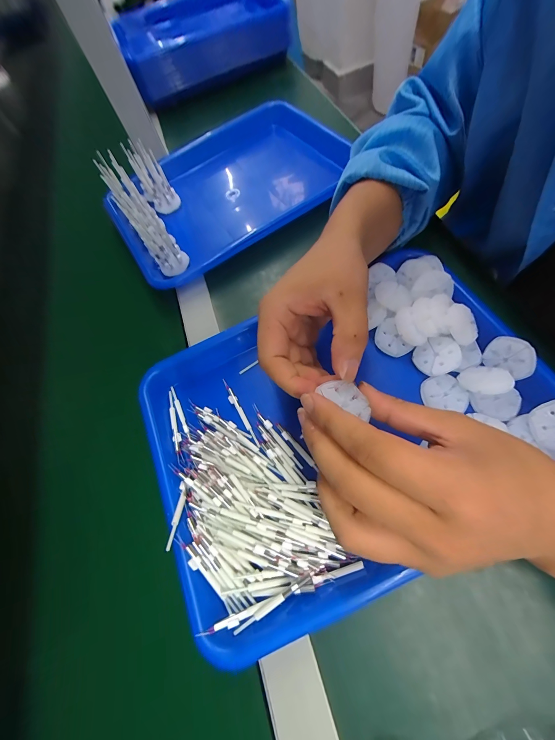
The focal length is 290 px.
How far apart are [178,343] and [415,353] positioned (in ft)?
4.917

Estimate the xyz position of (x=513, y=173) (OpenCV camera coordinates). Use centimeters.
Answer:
(18.6, -15.5, 22.6)

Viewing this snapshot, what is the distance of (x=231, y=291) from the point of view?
0.384 m

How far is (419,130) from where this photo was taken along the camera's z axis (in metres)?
0.265

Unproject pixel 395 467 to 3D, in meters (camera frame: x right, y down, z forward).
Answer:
(0.058, 0.048, 0.140)

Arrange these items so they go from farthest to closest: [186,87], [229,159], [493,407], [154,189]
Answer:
[186,87] > [229,159] > [154,189] > [493,407]

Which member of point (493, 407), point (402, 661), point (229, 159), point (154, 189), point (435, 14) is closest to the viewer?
point (402, 661)

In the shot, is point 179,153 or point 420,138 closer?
point 420,138

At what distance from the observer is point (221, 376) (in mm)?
300

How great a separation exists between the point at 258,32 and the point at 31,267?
1.703m

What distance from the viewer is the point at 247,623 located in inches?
7.87

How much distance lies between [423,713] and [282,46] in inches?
37.22

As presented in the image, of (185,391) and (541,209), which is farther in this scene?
(185,391)

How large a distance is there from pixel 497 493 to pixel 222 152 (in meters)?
0.565

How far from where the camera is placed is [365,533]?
0.152m

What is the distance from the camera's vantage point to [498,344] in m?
0.248

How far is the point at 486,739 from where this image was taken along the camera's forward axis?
0.177 meters

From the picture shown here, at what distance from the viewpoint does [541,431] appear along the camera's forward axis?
22.3cm

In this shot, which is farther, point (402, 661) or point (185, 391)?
point (185, 391)

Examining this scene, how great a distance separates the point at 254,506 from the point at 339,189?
304 mm

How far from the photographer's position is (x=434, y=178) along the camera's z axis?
0.269 m

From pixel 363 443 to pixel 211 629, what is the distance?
0.578 feet

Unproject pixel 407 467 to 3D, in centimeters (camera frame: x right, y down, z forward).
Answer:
(6.3, 4.7, 13.8)
